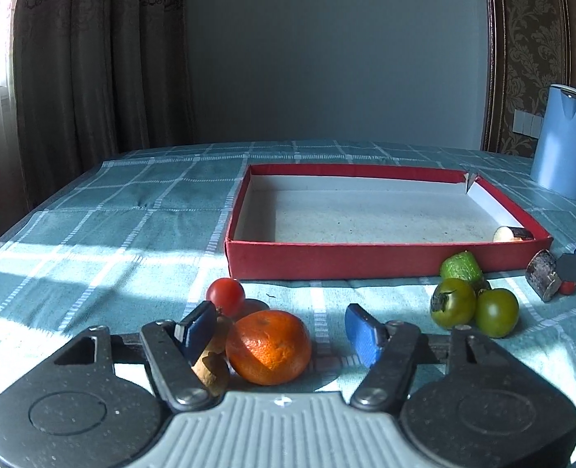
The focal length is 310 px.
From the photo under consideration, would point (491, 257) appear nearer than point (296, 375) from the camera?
No

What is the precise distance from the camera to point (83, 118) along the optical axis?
669 mm

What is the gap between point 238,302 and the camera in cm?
19.2

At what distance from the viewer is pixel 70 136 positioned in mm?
668

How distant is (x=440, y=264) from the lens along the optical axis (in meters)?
0.220

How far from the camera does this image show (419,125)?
3.516 ft

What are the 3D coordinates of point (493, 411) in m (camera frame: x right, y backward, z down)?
(0.044, -0.046, 0.038)

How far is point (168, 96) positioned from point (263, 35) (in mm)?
454

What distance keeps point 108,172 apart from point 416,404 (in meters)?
0.583

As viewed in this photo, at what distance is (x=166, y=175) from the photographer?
17.71 inches

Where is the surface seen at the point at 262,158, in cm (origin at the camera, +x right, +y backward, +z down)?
(-4.4, -51.1, -12.8)

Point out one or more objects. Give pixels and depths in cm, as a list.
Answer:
- round orange mandarin (268, 347): 13.7 cm

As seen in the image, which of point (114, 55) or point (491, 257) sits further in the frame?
point (114, 55)

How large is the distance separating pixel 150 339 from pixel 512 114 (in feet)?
4.100

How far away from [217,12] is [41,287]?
4.160ft

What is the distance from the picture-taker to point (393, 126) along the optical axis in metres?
1.107

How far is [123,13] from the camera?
2.218 feet

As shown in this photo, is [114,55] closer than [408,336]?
No
